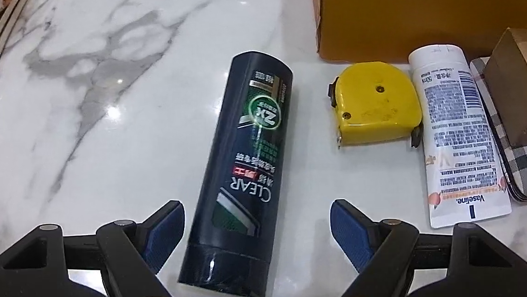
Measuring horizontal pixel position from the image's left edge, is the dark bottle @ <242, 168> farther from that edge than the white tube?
No
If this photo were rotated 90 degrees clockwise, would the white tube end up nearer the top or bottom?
Bottom
